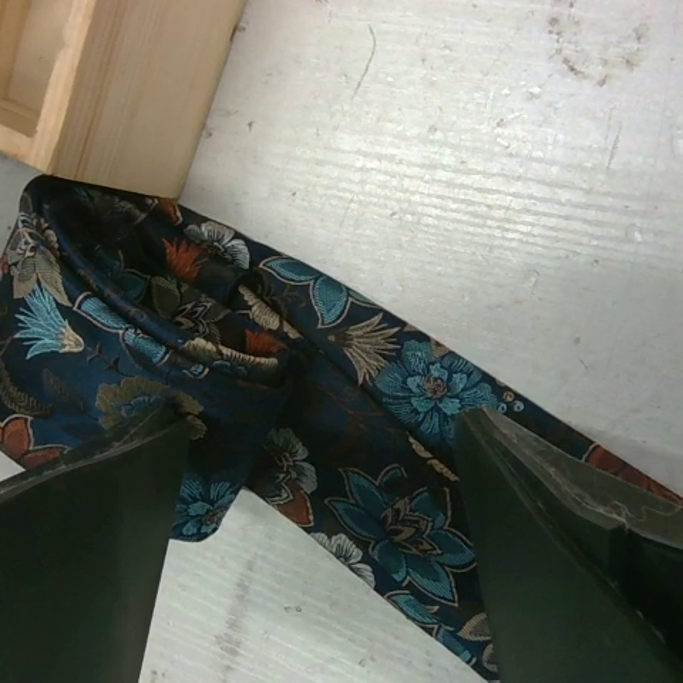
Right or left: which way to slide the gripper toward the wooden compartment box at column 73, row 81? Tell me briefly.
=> From what I can see, left.
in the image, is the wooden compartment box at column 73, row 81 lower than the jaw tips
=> No.
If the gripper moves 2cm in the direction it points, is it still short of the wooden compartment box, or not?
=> yes
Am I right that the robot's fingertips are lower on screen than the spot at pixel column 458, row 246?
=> Yes.
